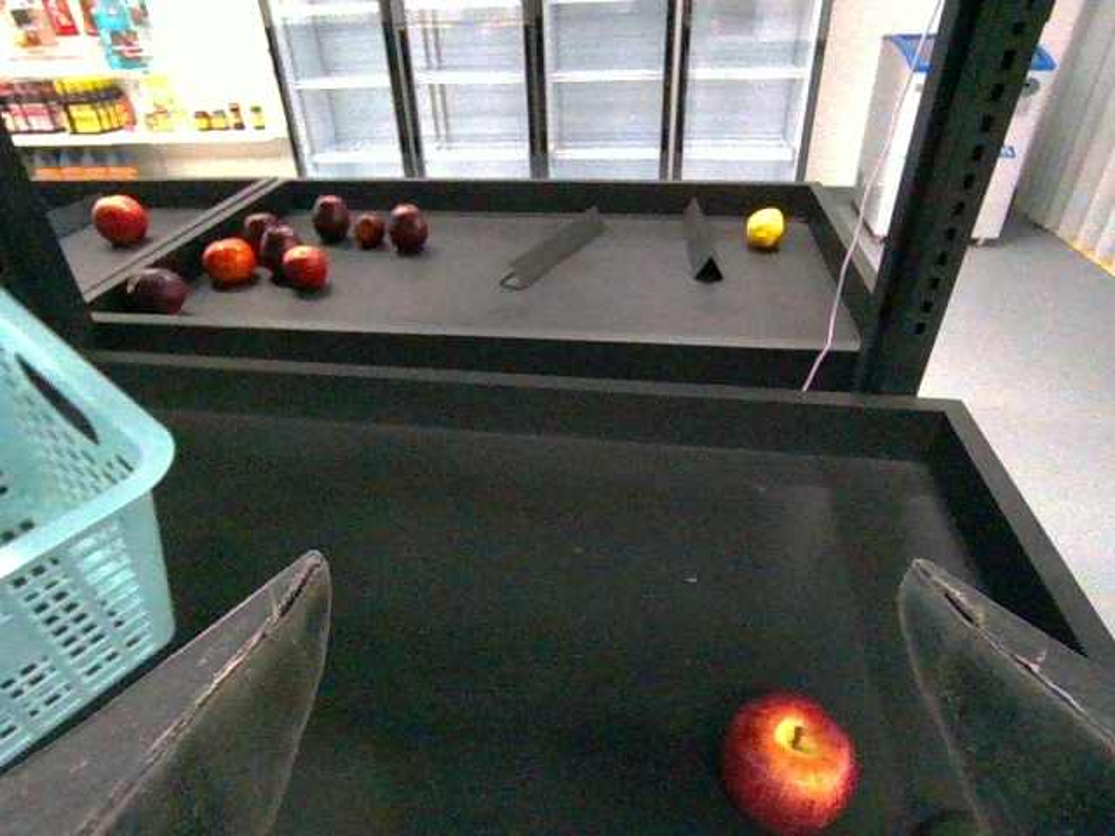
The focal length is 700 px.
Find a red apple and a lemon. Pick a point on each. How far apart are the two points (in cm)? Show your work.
Red apple: pixel (304, 262), depth ≈ 120.4 cm
Lemon: pixel (769, 222), depth ≈ 129.8 cm
Difference across the image ≈ 84.4 cm
Depth difference = 129.8 - 120.4 = 9.4 cm
Total distance = √(difference across the image² + depth difference²) = √(84.4² + 9.4²) = 84.9 cm
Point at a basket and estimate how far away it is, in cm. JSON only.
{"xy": [87, 613], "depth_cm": 43.6}
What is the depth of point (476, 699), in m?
0.54
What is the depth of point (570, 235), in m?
1.34
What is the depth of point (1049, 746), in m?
0.07
